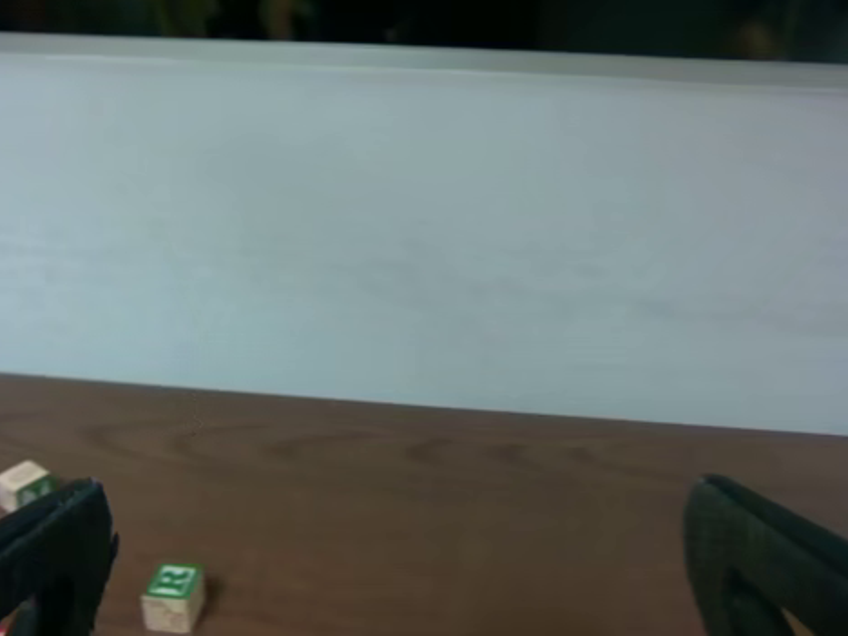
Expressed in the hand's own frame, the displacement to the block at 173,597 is 14.1 centimetres left, 25.8 centimetres down and 19.4 centimetres forward.
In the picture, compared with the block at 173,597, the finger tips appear higher.
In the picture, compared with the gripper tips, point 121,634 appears lower.
